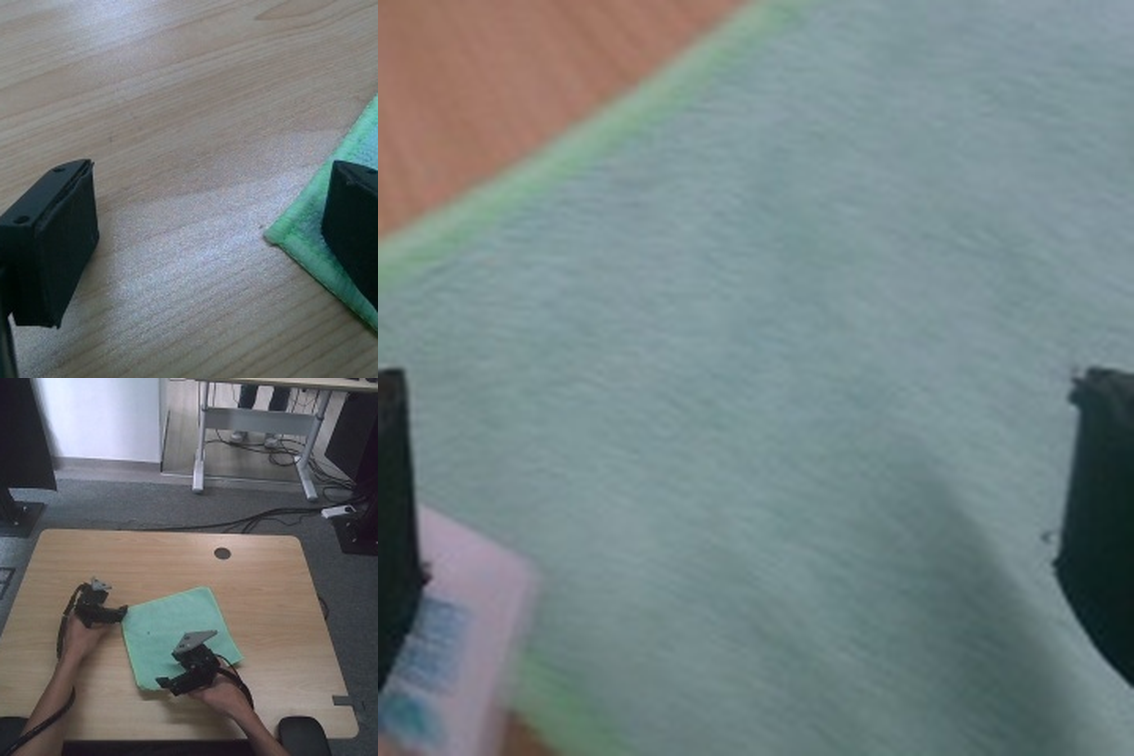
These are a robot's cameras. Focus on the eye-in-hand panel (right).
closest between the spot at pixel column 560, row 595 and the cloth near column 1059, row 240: spot at pixel column 560, row 595
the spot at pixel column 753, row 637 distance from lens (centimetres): 13
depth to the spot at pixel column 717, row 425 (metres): 0.14
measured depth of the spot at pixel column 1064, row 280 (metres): 0.15
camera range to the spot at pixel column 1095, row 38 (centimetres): 18
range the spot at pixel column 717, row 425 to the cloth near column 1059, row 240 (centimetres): 6
